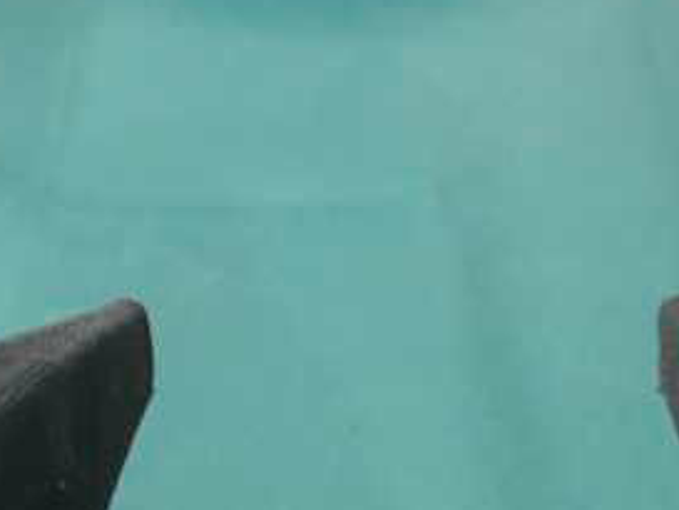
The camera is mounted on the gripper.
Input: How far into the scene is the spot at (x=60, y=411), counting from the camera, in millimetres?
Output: It's about 132 millimetres away.
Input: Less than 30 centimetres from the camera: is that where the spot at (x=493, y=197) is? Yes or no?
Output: No
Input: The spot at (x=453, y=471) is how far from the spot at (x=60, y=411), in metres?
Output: Somewhere around 0.357 metres.
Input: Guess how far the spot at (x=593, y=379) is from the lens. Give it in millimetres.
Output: Its depth is about 512 millimetres.
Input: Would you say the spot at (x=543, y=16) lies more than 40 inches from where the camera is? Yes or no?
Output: No
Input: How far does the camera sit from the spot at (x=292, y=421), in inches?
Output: Somewhere near 19.4 inches.
